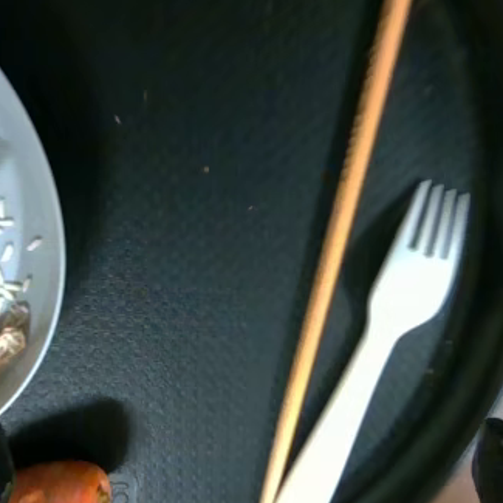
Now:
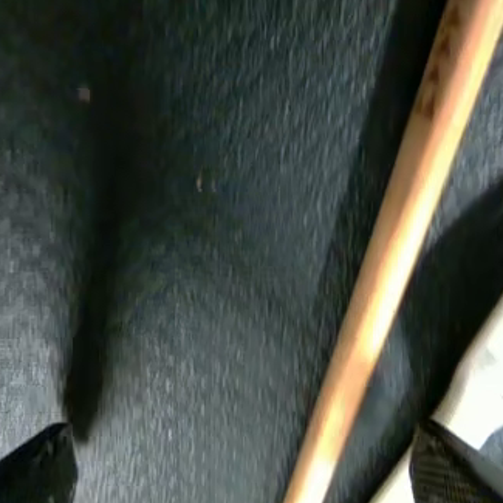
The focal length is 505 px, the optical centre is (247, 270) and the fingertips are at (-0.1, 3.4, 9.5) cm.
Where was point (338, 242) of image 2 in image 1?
[312, 239]
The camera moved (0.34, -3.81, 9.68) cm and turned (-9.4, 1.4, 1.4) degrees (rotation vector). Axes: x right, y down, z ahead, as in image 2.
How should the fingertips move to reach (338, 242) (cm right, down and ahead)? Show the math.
In image 1: (312, 239)
Lens distortion: small
With the camera's turn undone = (312, 239) rotated by (9.4, -1.4, -1.4) degrees = (299, 153)
Parallax in y = 153 - 242 = -89 px
Pixels from centre = 153 - 270 = -117 px
Depth = (focal length · move down - pixels from centre · move ahead) / parallax = (505 · (-3.81) - (-117) · 9.68) / (-89) = (-1924.05 - (-1132.56)) / (-89) = -791.49 / (-89) = 8.9 cm
Right of the camera = (x - centre x) · depth / focal length = (338 - 247) · 8.9 / 505 = 1.6 cm
Down from the camera = (y - centre y) · depth / focal length = (242 - 270) · 8.9 / 505 = -0.5 cm
Offset = (right, down, depth) - fingertips = (1.6, -0.5, 8.9) - (-0.1, 3.4, 9.5) = (1.7, -3.9, -0.6) cm
Between the fingers? no
